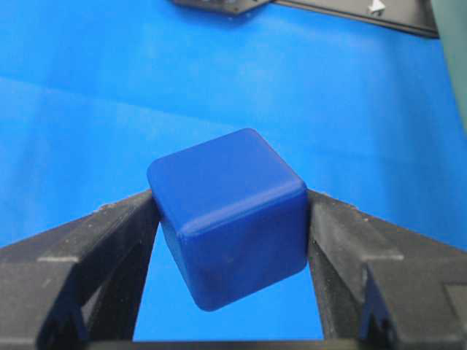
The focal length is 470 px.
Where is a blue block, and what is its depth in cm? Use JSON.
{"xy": [230, 227], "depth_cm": 13.0}
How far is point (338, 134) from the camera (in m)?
0.579
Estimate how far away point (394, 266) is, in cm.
8.4
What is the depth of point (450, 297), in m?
0.078
